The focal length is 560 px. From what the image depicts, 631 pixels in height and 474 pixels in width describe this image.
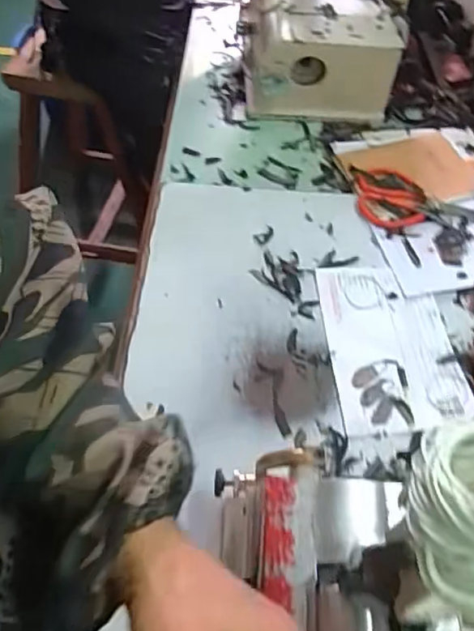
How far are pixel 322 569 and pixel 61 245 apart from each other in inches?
11.22

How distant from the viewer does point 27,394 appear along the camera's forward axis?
339mm

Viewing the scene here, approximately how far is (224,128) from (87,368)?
0.631 m

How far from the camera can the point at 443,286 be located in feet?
2.367

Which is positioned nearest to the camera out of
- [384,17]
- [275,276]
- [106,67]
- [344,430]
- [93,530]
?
[93,530]

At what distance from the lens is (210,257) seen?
0.738m

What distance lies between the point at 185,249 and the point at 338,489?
38.5cm

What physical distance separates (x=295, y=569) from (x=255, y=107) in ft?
2.266

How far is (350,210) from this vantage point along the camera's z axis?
786 millimetres

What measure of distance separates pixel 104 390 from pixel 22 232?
0.353 feet

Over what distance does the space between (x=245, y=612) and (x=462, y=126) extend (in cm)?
83.9

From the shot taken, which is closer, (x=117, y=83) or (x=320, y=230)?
(x=320, y=230)

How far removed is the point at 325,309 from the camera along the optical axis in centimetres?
69.9

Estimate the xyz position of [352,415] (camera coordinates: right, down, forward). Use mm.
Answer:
(127, 97, 638)

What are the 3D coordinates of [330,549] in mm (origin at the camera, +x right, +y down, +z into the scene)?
(68, 154, 439)

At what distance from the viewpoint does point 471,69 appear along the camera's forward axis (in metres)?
0.949

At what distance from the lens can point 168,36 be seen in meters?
1.016

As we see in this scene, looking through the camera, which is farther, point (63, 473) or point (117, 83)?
point (117, 83)

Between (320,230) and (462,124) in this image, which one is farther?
(462,124)

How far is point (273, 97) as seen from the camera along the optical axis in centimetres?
87.8

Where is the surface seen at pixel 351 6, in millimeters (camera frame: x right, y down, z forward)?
(194, -528, 851)

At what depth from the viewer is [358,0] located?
0.853m

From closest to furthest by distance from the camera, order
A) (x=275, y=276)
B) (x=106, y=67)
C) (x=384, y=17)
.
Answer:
(x=275, y=276), (x=384, y=17), (x=106, y=67)
